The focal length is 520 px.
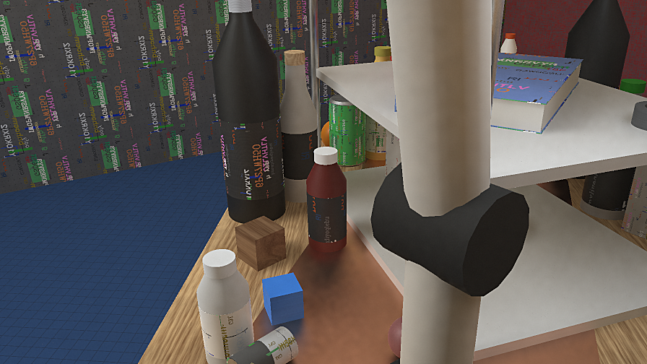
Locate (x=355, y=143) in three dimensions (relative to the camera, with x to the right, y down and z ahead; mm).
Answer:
(57, -69, 937)

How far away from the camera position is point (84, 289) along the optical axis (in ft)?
6.776

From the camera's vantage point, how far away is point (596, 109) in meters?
0.589

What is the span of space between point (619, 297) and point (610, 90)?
25.9cm

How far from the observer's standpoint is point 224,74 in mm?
682

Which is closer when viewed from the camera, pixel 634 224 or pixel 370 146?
pixel 634 224

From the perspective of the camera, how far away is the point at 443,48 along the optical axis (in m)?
0.275

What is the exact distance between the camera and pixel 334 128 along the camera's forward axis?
0.932 m

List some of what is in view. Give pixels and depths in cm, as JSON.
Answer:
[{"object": "bottle", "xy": [249, 118], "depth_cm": 70.2}, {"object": "block", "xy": [283, 298], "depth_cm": 55.6}, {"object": "cube", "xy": [261, 243], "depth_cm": 64.8}]

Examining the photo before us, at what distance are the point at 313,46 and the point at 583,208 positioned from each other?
1.556 ft

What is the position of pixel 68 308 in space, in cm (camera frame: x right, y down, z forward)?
(-95.8, 47.3, 196.4)

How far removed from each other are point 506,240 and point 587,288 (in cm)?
31.5

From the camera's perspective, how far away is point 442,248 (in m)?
0.327

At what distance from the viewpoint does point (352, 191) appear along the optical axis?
835 millimetres

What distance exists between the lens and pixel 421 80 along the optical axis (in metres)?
0.288

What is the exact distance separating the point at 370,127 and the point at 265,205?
29.7 centimetres

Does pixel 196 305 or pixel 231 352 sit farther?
pixel 196 305

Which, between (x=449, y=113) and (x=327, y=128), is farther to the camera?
(x=327, y=128)
